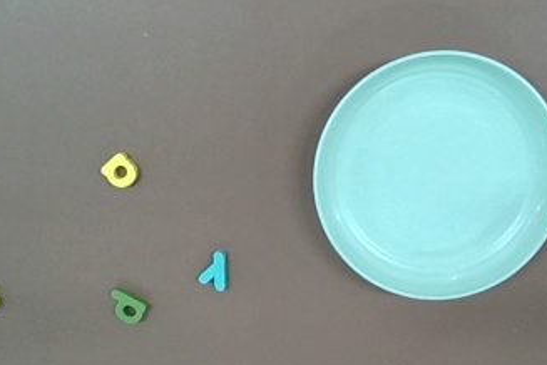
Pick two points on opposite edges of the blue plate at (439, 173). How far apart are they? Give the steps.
Real span ~ 19.7 cm
Edges: (439, 52), (439, 298)
Apparent span = 298 - 52 = 246 px
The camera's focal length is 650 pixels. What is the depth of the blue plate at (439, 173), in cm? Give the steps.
Distance from the camera = focal length * real span / apparent span = 650 * 19.7 / 246 = 52.1 cm
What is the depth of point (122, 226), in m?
0.550
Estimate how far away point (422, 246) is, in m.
0.546
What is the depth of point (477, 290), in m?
0.534
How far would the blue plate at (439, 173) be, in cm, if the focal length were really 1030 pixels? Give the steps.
Distance from the camera = focal length * real span / apparent span = 1030 * 19.7 / 246 = 82.5 cm
